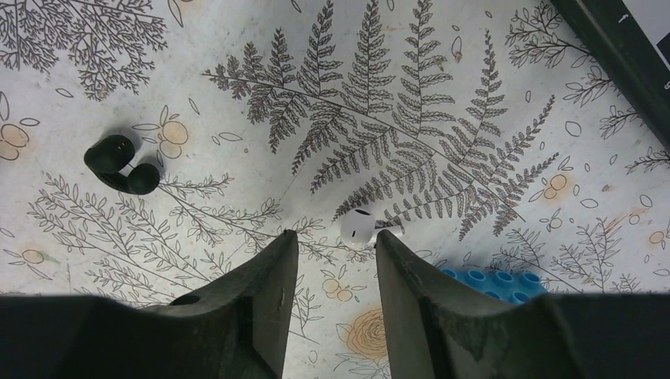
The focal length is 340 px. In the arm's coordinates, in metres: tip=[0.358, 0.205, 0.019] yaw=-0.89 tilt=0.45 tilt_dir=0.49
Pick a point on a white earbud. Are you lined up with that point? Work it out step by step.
White earbud: pixel (359, 233)
Where the gripper would land: (333, 218)
Gap right in the image ≈ 0.012 m
Gap up in the image ≈ -0.009 m
Image right, in the arm's axes = (cos(yaw), sin(yaw)) = (cos(-0.89), sin(-0.89)) = (0.629, -0.777)
Image up, in the arm's axes = (-sin(yaw), cos(yaw)) = (0.777, 0.629)
Move = gap right × image right + gap up × image up = 0.012 × (0.629, -0.777) + (-0.009) × (0.777, 0.629) = (0.001, -0.015) m
Goal = tip + move = (0.358, 0.205) + (0.001, -0.015) = (0.359, 0.190) m
Length of the move = √(0.001² + (-0.015)²) = 0.015 m
Lined up (within 0.02 m)? 0.015 < 0.02, so yes
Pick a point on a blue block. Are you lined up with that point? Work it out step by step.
Blue block: pixel (515, 288)
Where the gripper would land: (333, 218)
Gap right in the image ≈ 0.095 m
Gap up in the image ≈ -0.041 m
Image right, in the arm's axes = (cos(yaw), sin(yaw)) = (cos(-0.89), sin(-0.89)) = (0.629, -0.777)
Image up, in the arm's axes = (-sin(yaw), cos(yaw)) = (0.777, 0.629)
Move = gap right × image right + gap up × image up = 0.095 × (0.629, -0.777) + (-0.041) × (0.777, 0.629) = (0.028, -0.100) m
Goal = tip + move = (0.358, 0.205) + (0.028, -0.100) = (0.386, 0.105) m
Length of the move = √(0.028² + (-0.100)²) = 0.104 m
Lined up (within 0.02 m)? 0.104 ≥ 0.02, so no
